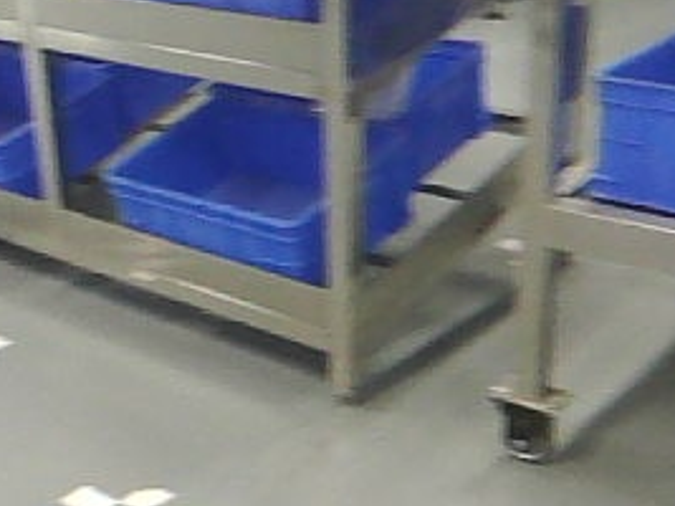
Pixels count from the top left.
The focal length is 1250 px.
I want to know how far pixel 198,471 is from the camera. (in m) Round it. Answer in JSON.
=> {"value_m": 1.7}
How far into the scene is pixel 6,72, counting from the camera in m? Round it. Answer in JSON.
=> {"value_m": 2.5}
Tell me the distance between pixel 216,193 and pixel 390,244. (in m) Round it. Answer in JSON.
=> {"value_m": 0.3}
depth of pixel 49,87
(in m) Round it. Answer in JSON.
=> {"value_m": 2.1}
